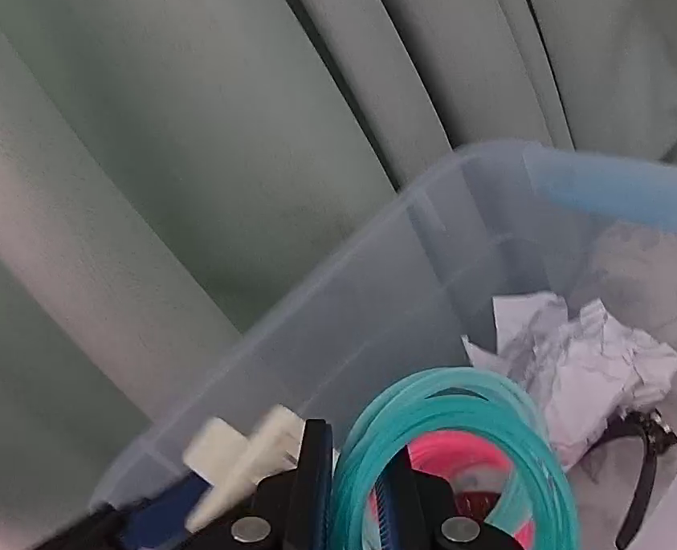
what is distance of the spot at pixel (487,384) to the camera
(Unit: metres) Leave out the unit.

0.120

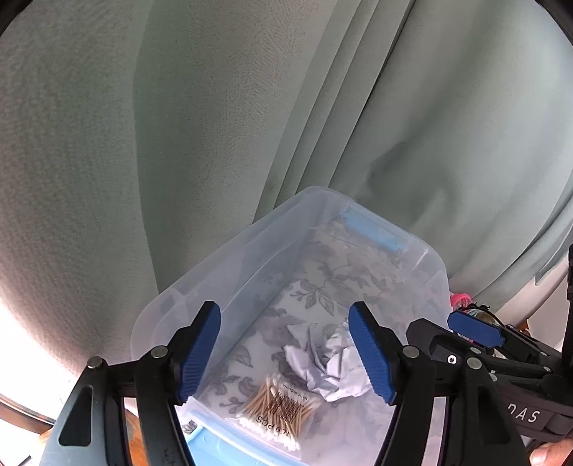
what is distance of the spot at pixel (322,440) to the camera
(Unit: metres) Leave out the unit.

0.188

